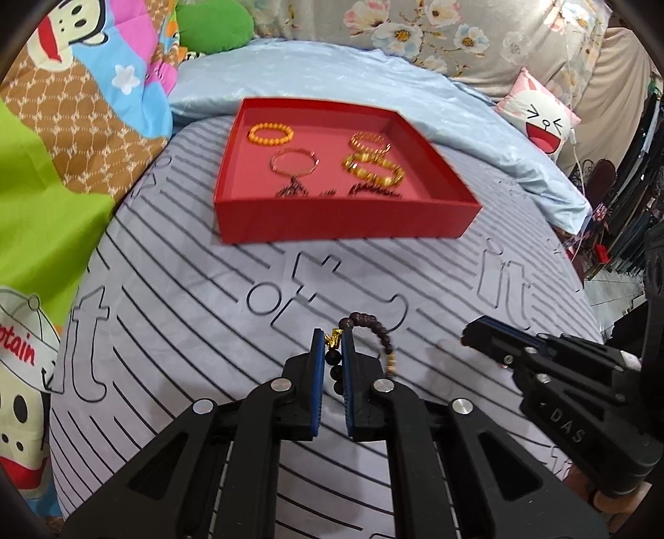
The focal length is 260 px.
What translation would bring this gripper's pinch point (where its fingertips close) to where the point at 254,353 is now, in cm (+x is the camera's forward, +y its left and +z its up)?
(2.5, 5.1, -2.0)

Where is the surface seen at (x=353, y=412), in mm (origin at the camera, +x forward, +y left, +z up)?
(68, -7, -43)

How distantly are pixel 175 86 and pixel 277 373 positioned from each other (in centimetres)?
52.2

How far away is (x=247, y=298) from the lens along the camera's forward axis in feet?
0.577

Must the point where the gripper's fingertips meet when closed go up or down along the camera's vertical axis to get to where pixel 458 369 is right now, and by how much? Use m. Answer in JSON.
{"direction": "down", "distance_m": 0.044}

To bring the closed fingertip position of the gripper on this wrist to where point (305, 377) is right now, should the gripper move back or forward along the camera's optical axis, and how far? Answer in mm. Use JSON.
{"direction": "back", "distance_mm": 47}

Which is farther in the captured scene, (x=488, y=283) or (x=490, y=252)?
(x=490, y=252)

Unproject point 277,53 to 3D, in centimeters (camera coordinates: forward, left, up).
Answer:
(58.8, 17.5, 69.7)

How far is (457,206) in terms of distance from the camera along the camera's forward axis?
0.687 feet

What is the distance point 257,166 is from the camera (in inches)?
10.43

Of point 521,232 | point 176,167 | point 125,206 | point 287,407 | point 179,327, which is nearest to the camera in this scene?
point 287,407

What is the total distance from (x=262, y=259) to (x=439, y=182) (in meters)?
0.223

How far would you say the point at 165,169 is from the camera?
0.788ft

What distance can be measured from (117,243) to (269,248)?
0.152m

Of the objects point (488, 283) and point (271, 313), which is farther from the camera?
point (488, 283)

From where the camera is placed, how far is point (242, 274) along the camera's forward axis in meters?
0.186

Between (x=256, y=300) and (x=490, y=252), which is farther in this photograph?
(x=490, y=252)

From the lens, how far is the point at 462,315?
200 mm

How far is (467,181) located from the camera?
1.130ft

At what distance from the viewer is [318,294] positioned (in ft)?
0.618

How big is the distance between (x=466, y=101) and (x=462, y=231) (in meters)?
0.845

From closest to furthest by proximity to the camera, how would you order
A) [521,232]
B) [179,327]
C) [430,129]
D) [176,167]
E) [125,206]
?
[179,327] → [125,206] → [176,167] → [521,232] → [430,129]

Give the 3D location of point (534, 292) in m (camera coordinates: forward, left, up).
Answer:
(0.236, -0.245, -0.028)

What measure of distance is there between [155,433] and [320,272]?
0.171 m

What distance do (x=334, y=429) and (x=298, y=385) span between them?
0.083m

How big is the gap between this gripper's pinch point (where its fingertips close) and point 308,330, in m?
0.044

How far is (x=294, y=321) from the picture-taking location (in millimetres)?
173
